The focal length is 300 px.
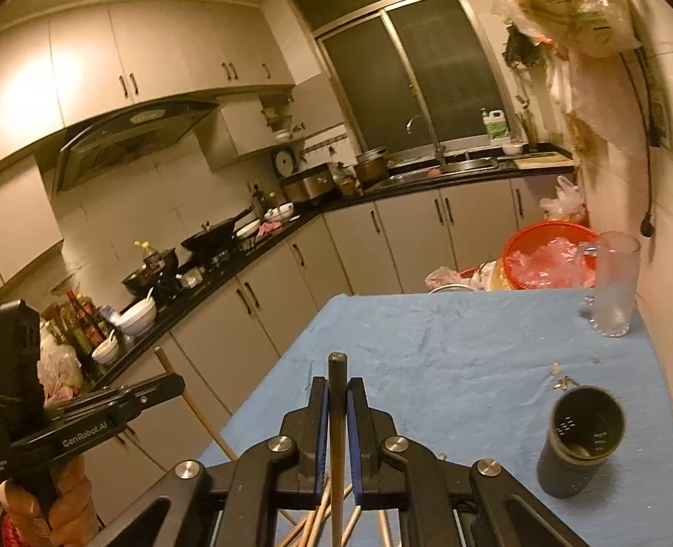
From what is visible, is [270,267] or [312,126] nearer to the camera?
[270,267]

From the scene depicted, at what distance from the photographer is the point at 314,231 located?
5.631ft

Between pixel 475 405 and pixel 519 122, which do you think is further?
pixel 519 122

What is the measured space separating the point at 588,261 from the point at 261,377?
135.5 centimetres

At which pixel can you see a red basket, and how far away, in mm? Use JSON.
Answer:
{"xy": [544, 255], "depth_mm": 607}

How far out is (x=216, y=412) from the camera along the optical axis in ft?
3.51

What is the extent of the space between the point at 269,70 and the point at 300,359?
200.2 cm

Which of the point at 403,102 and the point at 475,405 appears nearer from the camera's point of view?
the point at 475,405

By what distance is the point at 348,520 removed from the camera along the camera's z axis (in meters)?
0.25

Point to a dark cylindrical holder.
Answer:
[580,441]

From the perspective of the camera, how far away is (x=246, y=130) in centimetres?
164.0

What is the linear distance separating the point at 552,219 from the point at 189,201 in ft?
6.11

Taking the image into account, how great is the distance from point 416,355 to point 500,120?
172.6 cm

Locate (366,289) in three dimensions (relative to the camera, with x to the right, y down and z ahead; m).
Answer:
(0.196, 0.101, 1.924)

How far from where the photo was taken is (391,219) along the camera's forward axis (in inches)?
62.83

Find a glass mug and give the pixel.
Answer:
[614, 284]

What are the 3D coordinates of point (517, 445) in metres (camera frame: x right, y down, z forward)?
(0.214, 0.194, 0.260)

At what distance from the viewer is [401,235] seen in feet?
5.30

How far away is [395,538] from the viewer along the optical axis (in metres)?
0.21

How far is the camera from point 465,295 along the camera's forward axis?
22.43 inches
